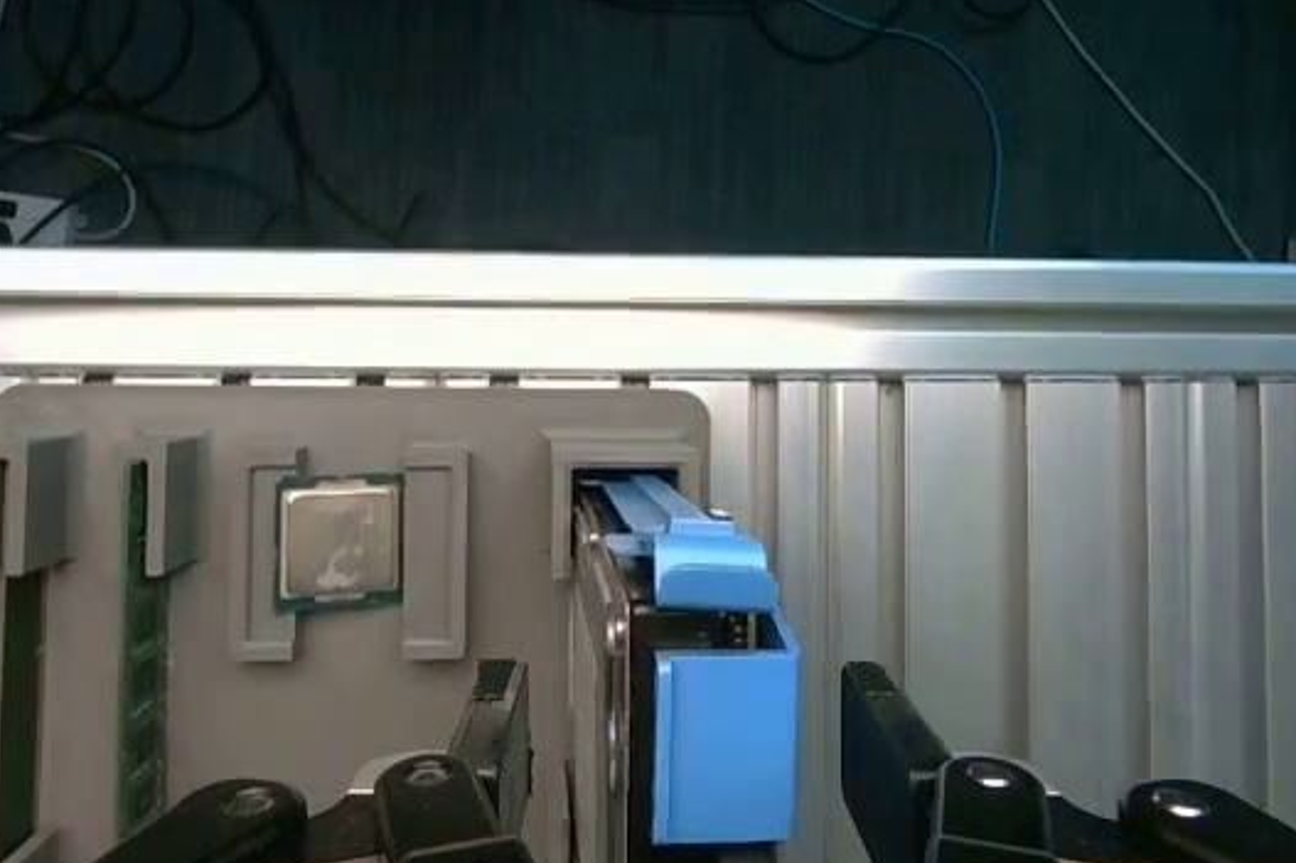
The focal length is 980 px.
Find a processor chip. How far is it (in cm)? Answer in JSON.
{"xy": [338, 559], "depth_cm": 27.1}
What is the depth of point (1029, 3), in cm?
118.1
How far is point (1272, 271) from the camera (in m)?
0.312
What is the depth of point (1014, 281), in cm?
30.5
